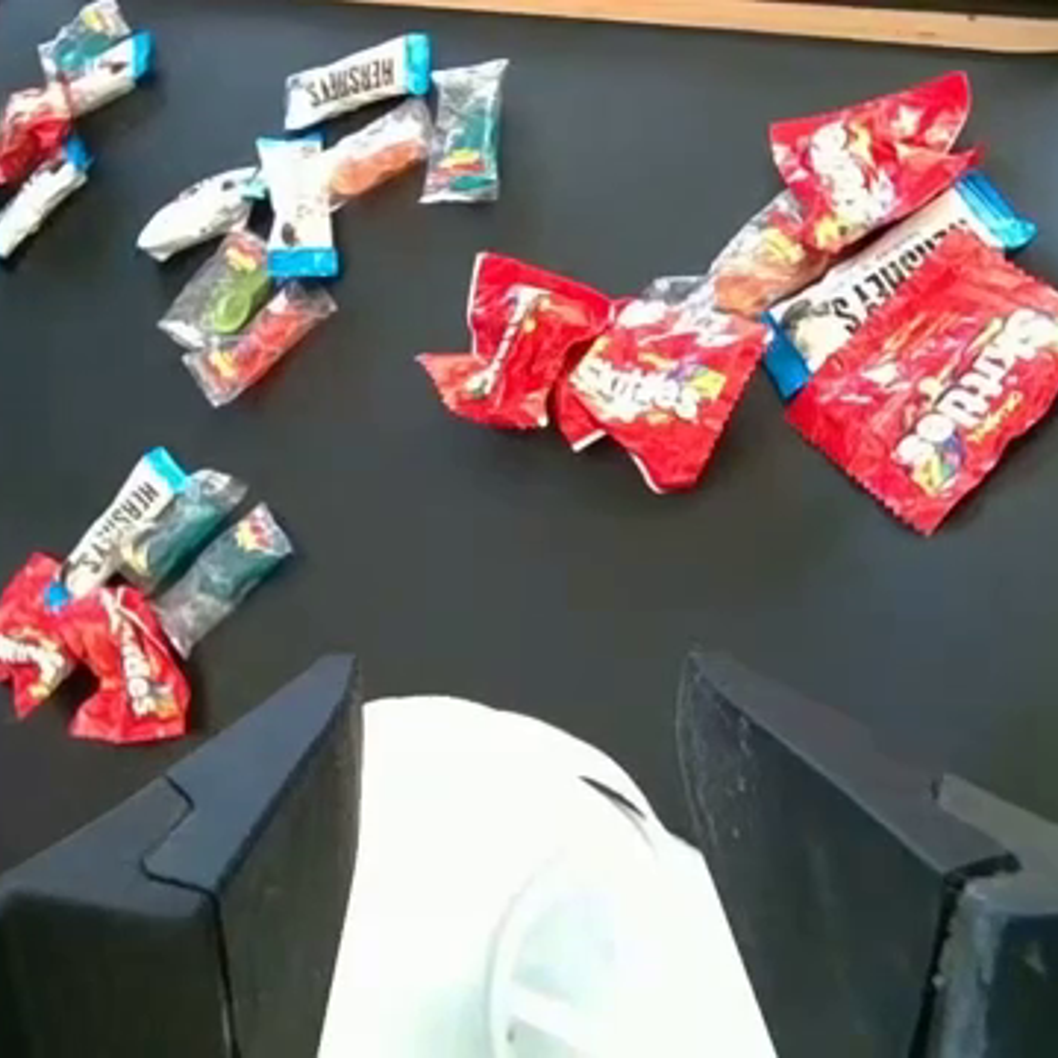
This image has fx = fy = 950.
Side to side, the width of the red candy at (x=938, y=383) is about 0.083 m.
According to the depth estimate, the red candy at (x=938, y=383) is 0.303 m from the camera.
